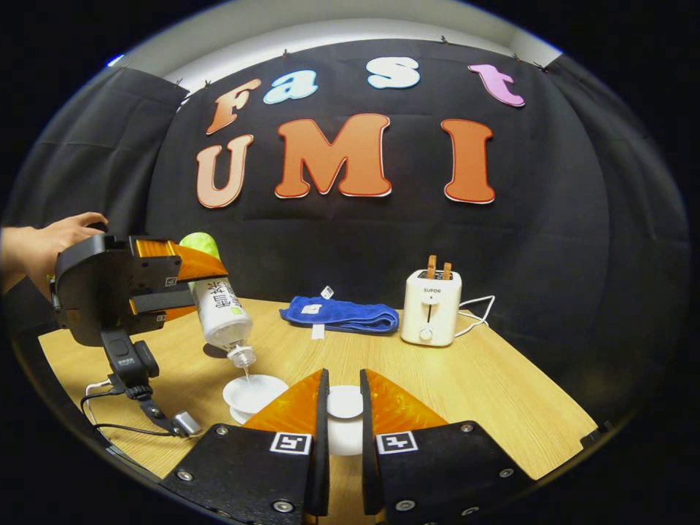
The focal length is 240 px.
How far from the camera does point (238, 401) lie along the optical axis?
0.186 metres

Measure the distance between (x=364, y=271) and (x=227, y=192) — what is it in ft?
1.902

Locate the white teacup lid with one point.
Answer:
[344, 411]

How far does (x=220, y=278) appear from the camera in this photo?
255 mm

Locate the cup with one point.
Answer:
[251,396]

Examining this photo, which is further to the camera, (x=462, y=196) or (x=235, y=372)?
(x=462, y=196)

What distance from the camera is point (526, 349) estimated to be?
1.688ft

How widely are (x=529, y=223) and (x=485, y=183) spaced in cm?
17.9

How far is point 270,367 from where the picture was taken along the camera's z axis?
0.360 m

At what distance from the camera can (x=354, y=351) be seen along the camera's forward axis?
43.9cm

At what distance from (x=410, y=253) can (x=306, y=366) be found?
0.422 m

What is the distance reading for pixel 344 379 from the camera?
1.106ft

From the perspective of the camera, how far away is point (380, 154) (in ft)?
1.918

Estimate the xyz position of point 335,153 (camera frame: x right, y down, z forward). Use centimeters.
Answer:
(-3.9, -36.5, 61.5)

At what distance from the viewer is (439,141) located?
0.534m

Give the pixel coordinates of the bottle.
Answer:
(221, 310)

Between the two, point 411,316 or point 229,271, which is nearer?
point 411,316

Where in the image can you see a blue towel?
[340,315]

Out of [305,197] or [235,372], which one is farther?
[305,197]

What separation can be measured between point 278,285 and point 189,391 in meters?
0.521

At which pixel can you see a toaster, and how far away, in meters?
[430,306], 0.432 meters

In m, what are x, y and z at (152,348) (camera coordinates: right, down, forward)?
(-0.447, 0.217, 0.344)
